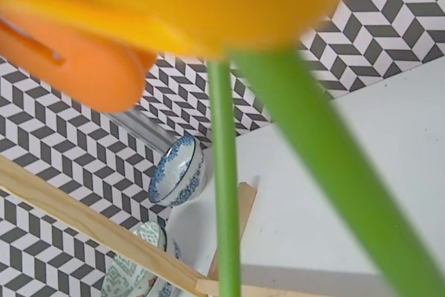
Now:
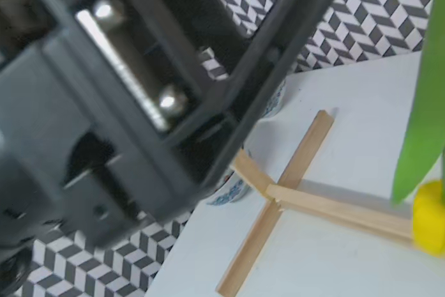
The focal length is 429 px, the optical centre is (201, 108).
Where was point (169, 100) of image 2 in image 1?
moved
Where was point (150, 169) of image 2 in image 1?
moved
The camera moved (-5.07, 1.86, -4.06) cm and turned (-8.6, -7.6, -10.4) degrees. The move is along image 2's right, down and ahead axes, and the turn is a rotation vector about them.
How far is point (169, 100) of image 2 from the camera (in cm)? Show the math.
In image 1: it moved, so can't triangulate
Estimated depth ≈ 9.3 cm
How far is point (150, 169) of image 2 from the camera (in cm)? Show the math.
In image 1: it moved, so can't triangulate
Estimated depth ≈ 9.5 cm
